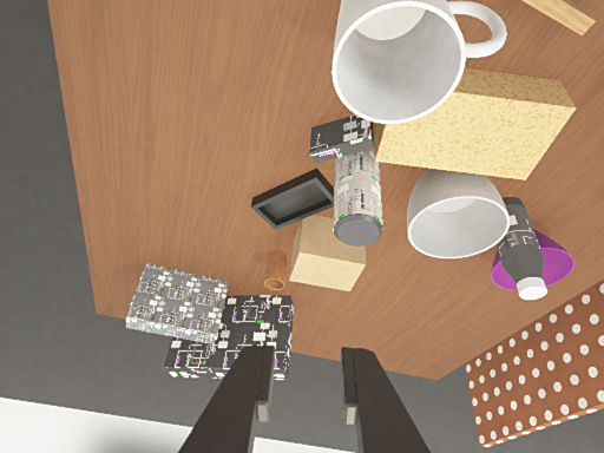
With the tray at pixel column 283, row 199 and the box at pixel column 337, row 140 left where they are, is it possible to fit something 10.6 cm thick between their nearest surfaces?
no
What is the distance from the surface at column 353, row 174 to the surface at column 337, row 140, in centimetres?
approximately 4.1 cm
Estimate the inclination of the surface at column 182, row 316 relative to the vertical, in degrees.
approximately 0°
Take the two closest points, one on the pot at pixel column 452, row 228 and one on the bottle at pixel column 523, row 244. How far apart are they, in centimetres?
approximately 1.4 cm
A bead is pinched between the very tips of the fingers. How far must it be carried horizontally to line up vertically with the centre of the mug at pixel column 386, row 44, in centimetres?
approximately 8.4 cm
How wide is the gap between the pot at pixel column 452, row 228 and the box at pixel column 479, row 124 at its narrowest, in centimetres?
approximately 1.2 cm
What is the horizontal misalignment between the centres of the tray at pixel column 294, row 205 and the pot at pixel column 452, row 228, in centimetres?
approximately 21.1 cm
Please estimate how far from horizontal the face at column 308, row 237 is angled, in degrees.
approximately 90°
